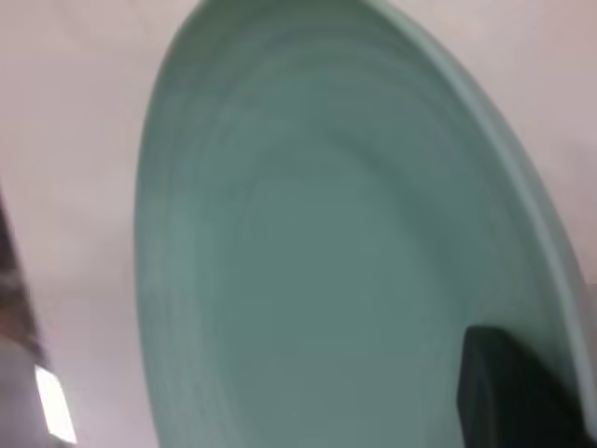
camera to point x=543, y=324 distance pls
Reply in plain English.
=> The range from the camera to point x=543, y=324 is 0.129 m.
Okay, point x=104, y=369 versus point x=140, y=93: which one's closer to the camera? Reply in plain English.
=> Between point x=104, y=369 and point x=140, y=93, the one closer to the camera is point x=104, y=369.
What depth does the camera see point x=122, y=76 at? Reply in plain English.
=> Point x=122, y=76 has a depth from the camera of 0.426 m.
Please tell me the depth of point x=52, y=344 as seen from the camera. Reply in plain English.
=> The scene depth at point x=52, y=344 is 0.342 m.
